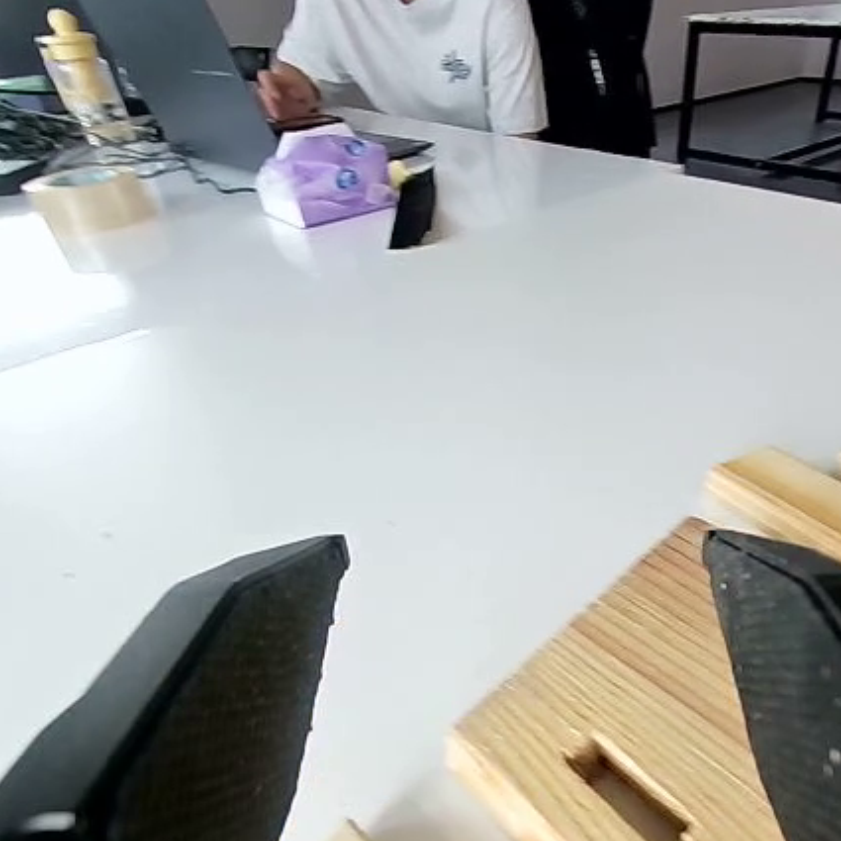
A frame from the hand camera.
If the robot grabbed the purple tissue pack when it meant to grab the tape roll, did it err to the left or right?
right
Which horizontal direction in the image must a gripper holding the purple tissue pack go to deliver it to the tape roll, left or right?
left
